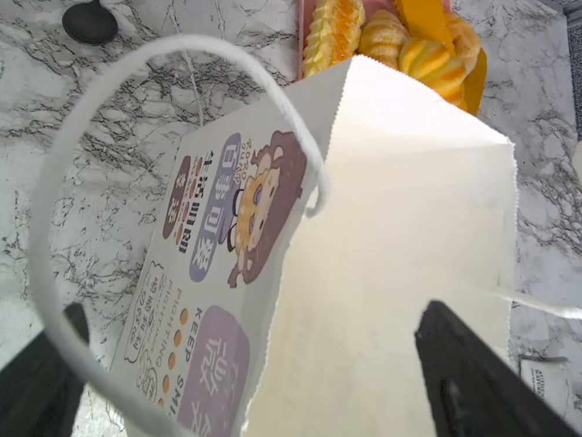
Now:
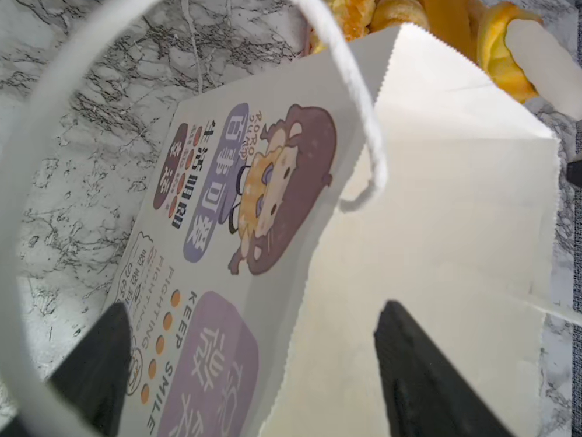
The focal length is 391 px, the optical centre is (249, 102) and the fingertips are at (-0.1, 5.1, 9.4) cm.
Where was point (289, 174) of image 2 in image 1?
[274, 192]
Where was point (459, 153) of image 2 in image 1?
[430, 164]
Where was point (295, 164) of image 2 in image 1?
[278, 183]
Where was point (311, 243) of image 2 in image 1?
[284, 247]
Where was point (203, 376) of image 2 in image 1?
[209, 382]
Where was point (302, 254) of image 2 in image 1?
[277, 257]
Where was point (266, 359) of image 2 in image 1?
[254, 353]
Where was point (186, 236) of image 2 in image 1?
[191, 258]
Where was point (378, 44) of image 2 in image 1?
[334, 76]
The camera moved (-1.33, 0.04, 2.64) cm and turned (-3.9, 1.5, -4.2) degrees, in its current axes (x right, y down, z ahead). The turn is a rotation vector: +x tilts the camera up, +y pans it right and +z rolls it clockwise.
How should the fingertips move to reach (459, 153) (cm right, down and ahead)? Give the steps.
In image 1: (430, 164)
Lens distortion: small
Without the rotation = (430, 164) rotated by (3.9, -1.5, 4.2) degrees = (412, 149)
Shift in x = 412 - 459 = -47 px
Pixels from centre = 412 - 249 = 163 px
Depth = (focal length × move right - pixels from centre × move ahead) / shift = (391 × (-1.33) - 163 × 2.64) / (-47) = (-520.03 - 430.32) / (-47) = -950.35 / (-47) = 20.2 cm
Right of the camera = (x - centre x) × depth / focal length = (459 - 249) × 20.2 / 391 = 10.8 cm
Down from the camera = (y - centre y) × depth / focal length = (153 - 102) × 20.2 / 391 = 2.6 cm
From the fingertips = (right, down, depth) - fingertips = (10.8, 2.6, 20.2) - (-0.1, 5.1, 9.4) = (10.9, -2.5, 10.8) cm
Is that point where the fingertips would close? no
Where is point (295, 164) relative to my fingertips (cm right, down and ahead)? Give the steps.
In image 1: (278, 183)
Lens distortion: small
Without the rotation = (278, 183) rotated by (3.9, -1.5, 4.2) degrees = (262, 157)
Shift in x = 262 - 295 = -33 px
Pixels from centre = 262 - 249 = 13 px
Depth = (focal length × move right - pixels from centre × move ahead) / shift = (391 × (-1.33) - 13 × 2.64) / (-33) = (-520.03 - 34.32) / (-33) = -554.35 / (-33) = 16.8 cm
Right of the camera ≈ 2.0 cm
Down from the camera ≈ 2.5 cm
From the fingertips = (right, down, depth) - fingertips = (2.0, 2.5, 16.8) - (-0.1, 5.1, 9.4) = (2.1, -2.6, 7.4) cm
Is that point where the fingertips would close? no
